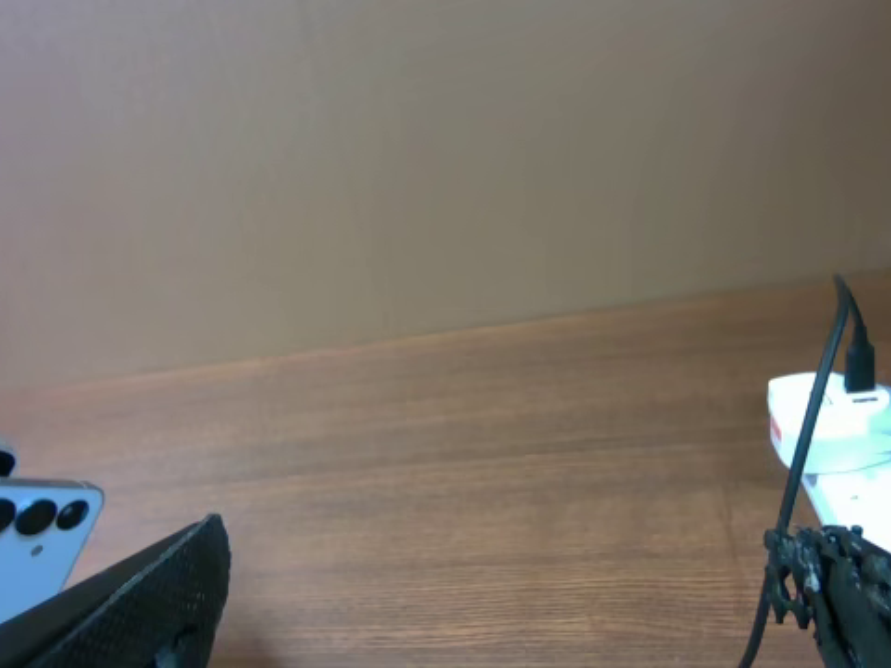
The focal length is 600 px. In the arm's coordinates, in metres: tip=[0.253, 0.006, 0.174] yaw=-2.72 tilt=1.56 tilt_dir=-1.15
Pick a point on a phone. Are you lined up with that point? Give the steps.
Phone: at (12, 526)
Going straight down, the gripper lands: below the image
Error right in the image ≈ -0.199 m
Error up in the image ≈ 0.095 m
Image right, in the arm's axes = (cos(yaw), sin(yaw)) = (cos(-2.72), sin(-2.72)) = (-0.912, -0.409)
Image up, in the arm's axes = (-sin(yaw), cos(yaw)) = (0.409, -0.912)
Move = error right · image right + error up · image up = -0.199 · (-0.912, -0.409) + 0.095 · (0.409, -0.912) = (0.220, -0.005) m
Target = tip + move = (0.253, 0.006) + (0.220, -0.005) = (0.473, 0.001) m
Length of the move = √(0.220² + (-0.005)²) = 0.220 m
Lined up (within 0.02 m)? 0.220 ≥ 0.02, so no
